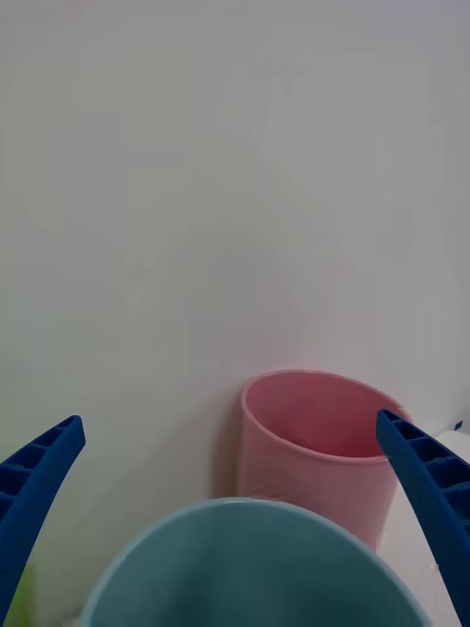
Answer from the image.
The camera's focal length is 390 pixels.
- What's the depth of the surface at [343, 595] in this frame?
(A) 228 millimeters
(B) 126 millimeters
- (A) 228 millimeters
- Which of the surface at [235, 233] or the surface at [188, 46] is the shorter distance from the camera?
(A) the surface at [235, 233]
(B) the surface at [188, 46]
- (B) the surface at [188, 46]
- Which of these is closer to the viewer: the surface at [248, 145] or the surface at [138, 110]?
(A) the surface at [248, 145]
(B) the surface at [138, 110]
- (B) the surface at [138, 110]
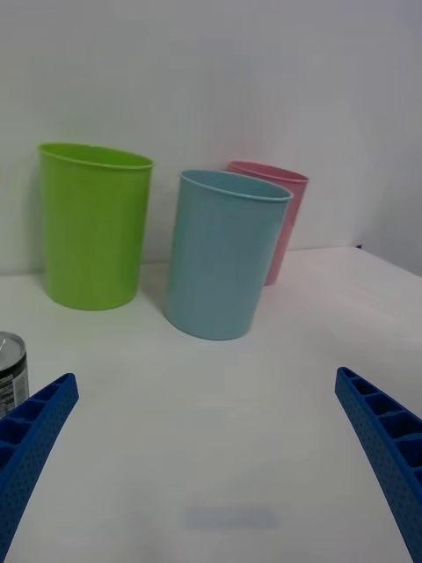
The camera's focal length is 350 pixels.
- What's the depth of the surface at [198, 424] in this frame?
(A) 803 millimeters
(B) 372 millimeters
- (B) 372 millimeters
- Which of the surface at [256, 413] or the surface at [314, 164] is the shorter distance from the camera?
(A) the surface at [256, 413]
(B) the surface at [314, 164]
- (A) the surface at [256, 413]
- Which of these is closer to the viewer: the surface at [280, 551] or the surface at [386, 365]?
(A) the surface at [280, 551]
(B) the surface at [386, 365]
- (A) the surface at [280, 551]
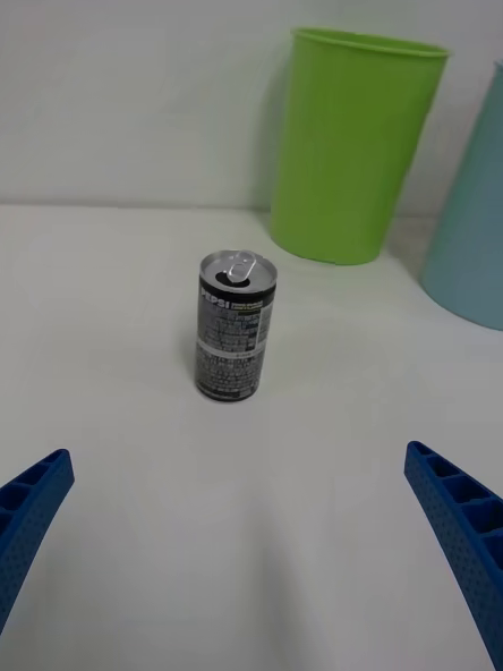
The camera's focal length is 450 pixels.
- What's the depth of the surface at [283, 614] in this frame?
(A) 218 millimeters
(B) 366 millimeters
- (A) 218 millimeters
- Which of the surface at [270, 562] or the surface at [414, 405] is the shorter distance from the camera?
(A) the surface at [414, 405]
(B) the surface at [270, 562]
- (B) the surface at [270, 562]
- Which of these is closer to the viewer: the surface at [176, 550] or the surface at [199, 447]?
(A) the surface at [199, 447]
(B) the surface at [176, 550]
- (B) the surface at [176, 550]
